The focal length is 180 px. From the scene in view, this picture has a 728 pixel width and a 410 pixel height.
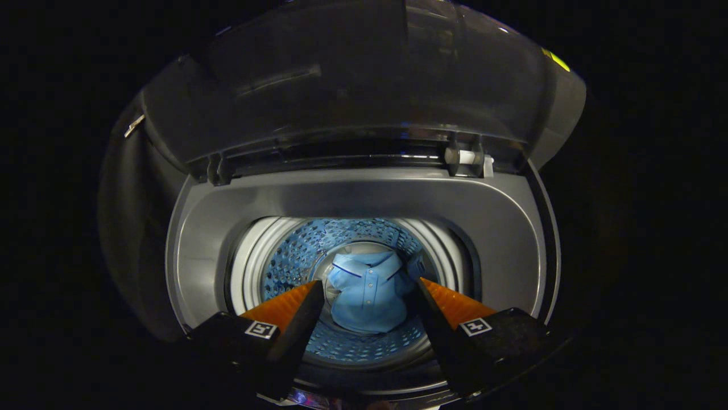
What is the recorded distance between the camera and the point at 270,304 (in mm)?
98

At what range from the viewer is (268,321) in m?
0.075
